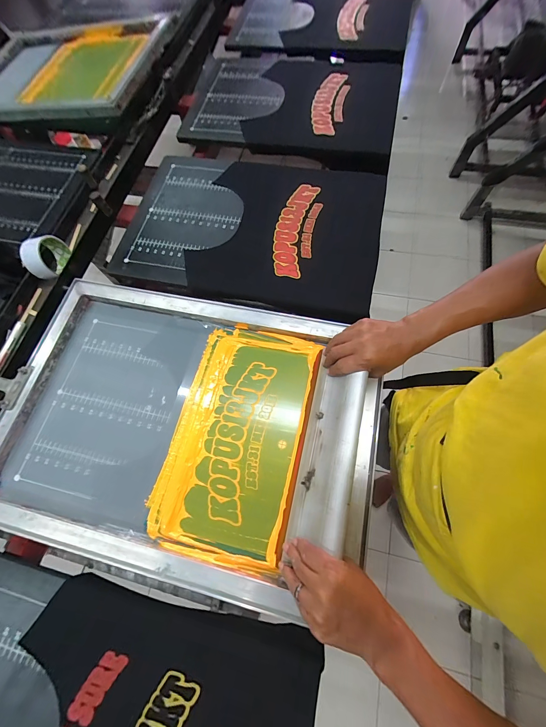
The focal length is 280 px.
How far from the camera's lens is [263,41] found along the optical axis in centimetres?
99.6

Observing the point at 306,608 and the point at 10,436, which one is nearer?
the point at 306,608

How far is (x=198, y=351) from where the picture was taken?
0.56m

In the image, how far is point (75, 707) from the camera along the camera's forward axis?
379 mm

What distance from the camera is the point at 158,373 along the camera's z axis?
0.55 m

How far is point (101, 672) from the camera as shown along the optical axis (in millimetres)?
391

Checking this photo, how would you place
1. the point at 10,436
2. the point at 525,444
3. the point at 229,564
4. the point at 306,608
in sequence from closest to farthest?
the point at 525,444, the point at 306,608, the point at 229,564, the point at 10,436

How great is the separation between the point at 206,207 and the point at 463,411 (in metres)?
0.71

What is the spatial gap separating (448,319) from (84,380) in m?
0.64

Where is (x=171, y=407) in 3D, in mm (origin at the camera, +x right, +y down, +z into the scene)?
(-189, 81, 522)

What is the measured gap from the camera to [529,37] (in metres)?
1.06

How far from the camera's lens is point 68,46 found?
0.97m

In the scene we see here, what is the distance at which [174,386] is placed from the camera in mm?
536

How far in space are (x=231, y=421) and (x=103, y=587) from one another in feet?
1.06

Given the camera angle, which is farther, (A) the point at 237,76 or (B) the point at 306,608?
(A) the point at 237,76

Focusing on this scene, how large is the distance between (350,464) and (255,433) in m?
0.19

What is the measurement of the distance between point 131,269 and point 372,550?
1.26m

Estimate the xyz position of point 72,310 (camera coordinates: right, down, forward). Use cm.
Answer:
(-41.6, -10.9, 58.2)

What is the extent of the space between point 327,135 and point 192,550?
0.99 metres

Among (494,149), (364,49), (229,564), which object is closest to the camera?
(229,564)

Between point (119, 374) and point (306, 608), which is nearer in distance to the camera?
point (306, 608)

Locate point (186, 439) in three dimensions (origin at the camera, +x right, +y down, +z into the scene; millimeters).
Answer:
(-154, 134, 497)

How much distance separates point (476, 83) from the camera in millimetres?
1293
